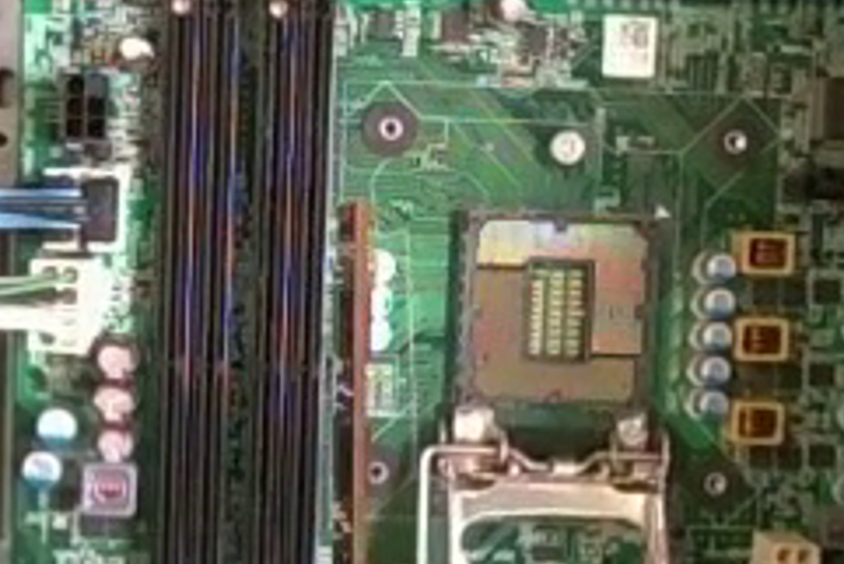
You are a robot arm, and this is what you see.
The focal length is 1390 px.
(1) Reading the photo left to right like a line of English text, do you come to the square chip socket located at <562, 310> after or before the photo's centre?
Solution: after
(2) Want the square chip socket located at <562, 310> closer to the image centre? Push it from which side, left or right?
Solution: right
